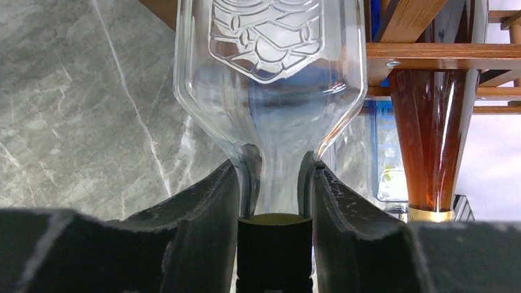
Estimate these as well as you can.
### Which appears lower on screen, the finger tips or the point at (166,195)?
the point at (166,195)

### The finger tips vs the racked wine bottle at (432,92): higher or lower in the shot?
lower

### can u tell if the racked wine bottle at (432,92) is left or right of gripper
right

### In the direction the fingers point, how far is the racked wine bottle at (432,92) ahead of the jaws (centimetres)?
7.0 cm

